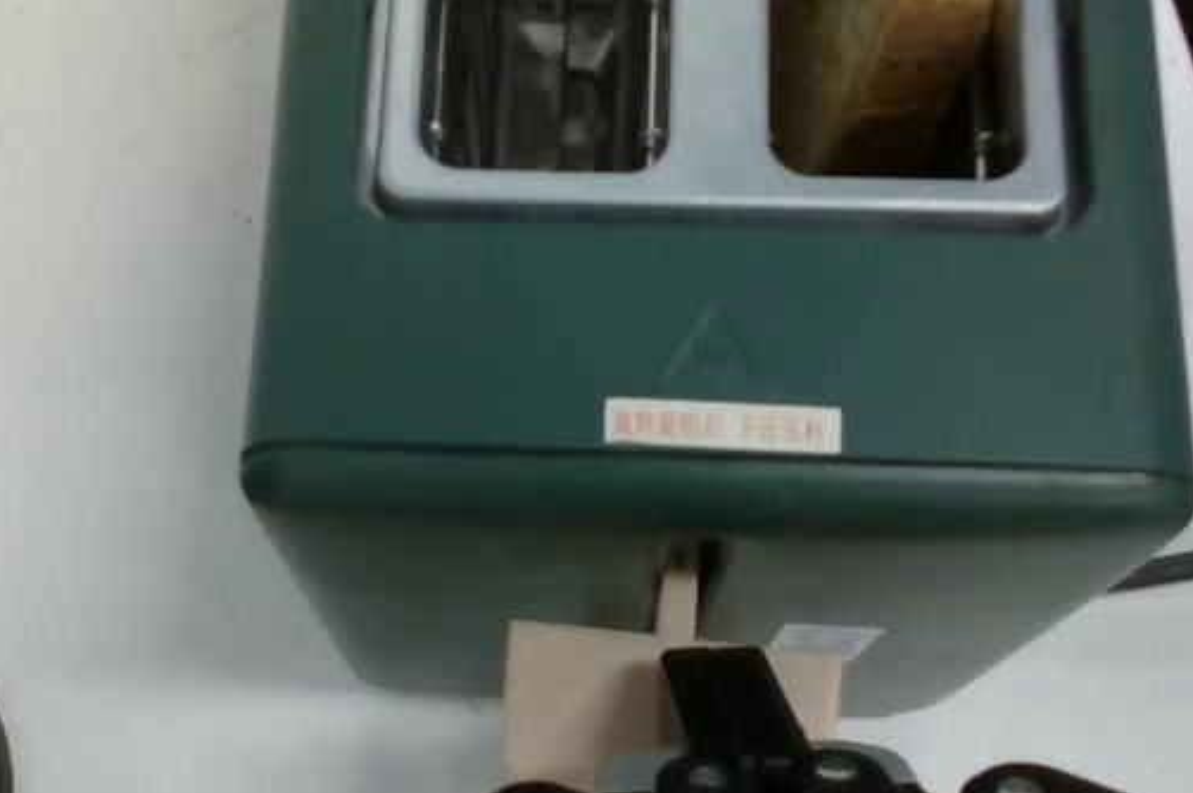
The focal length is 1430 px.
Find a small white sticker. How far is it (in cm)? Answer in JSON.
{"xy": [721, 426], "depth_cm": 18.7}
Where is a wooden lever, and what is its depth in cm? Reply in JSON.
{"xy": [581, 694], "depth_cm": 22.0}
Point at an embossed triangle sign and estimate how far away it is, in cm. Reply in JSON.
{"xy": [718, 359], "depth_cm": 18.9}
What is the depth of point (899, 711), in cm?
31.6
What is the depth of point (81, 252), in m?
0.373
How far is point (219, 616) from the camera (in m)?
0.340
